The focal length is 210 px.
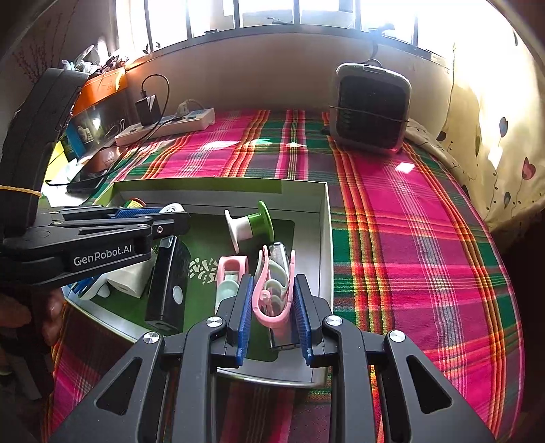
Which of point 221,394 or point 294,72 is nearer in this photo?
point 221,394

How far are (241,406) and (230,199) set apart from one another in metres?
0.167

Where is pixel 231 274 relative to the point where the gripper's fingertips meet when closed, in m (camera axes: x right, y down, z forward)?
(-0.026, -0.007, 0.003)

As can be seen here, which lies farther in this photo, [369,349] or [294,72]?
[294,72]

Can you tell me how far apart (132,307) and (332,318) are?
5.82 inches

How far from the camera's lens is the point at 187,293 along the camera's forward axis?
0.142 meters

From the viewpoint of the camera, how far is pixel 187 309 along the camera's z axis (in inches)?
5.25

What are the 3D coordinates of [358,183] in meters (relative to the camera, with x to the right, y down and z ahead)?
(0.102, -0.053, 0.226)

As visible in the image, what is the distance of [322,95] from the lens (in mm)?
400

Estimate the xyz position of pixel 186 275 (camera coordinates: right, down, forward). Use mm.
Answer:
(-63, 35, 145)

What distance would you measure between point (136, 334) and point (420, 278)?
0.229 m

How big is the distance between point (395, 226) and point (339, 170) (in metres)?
0.103

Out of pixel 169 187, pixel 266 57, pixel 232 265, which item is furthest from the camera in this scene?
pixel 266 57

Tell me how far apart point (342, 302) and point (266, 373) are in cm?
7.1

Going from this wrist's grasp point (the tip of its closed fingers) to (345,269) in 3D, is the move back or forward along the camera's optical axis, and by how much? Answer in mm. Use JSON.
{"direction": "forward", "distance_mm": 24}

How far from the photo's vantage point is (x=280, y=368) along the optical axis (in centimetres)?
10.6

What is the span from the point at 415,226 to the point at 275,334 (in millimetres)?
173

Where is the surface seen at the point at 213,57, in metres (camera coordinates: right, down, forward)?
(-0.143, -0.422, 0.372)

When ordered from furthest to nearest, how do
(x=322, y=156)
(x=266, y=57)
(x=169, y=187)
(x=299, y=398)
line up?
(x=266, y=57) > (x=322, y=156) > (x=169, y=187) > (x=299, y=398)

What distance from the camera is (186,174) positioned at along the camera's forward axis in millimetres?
252

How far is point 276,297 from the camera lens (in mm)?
110

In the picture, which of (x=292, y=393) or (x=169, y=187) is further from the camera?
(x=169, y=187)

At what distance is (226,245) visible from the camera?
0.563ft

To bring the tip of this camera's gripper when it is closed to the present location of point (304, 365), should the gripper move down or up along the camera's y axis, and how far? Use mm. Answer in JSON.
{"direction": "down", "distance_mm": 46}

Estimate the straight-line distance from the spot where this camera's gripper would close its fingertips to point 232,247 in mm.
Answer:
56

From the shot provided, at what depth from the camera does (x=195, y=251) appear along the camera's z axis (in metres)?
0.168

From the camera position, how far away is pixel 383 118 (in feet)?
0.750
